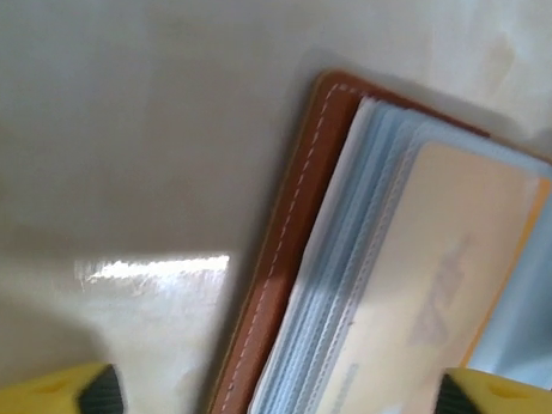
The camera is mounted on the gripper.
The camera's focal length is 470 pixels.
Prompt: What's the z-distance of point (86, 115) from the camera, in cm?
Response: 7.7 centimeters

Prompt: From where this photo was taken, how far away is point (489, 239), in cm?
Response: 12.3 centimeters

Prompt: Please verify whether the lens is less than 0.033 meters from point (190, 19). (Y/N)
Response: N

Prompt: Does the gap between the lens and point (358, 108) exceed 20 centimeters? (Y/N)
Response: N

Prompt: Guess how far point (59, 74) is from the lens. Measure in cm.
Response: 7.3 centimeters

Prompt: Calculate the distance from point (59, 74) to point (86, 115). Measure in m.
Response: 0.007 meters

